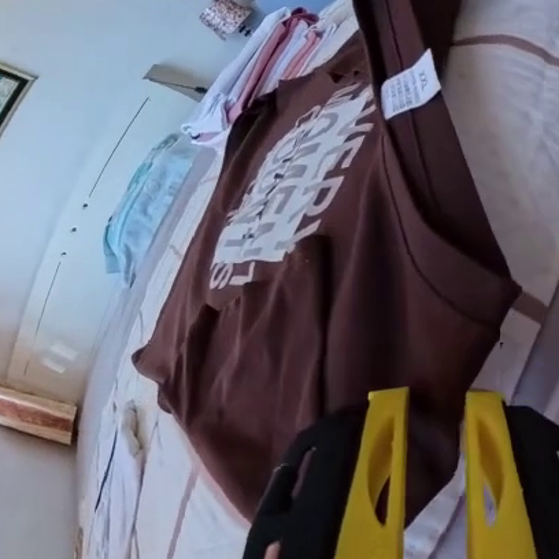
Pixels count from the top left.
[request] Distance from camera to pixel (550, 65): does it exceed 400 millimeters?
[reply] no
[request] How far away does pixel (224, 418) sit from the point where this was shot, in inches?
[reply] It's roughly 10.7 inches from the lens.
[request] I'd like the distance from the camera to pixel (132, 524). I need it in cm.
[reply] That's 46.3 centimeters.
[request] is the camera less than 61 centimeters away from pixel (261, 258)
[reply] yes
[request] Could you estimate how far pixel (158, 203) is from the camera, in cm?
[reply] That's 199.0 centimeters.
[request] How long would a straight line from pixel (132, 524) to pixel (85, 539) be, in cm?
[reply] Close to 65.2 centimeters.
